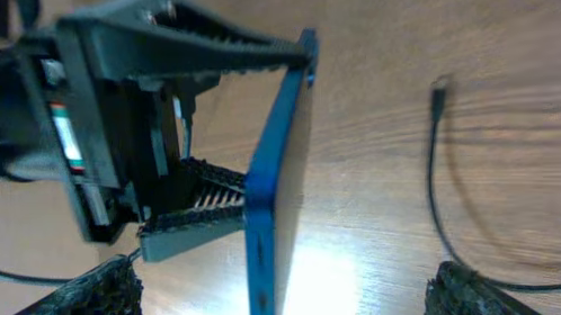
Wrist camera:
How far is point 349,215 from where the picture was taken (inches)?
About 13.4 in.

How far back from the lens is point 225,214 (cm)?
About 18.1 cm.

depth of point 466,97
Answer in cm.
About 25.9 cm.

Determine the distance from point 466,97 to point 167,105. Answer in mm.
About 206 mm.

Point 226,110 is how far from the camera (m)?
About 0.455 m.

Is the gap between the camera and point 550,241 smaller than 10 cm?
No.

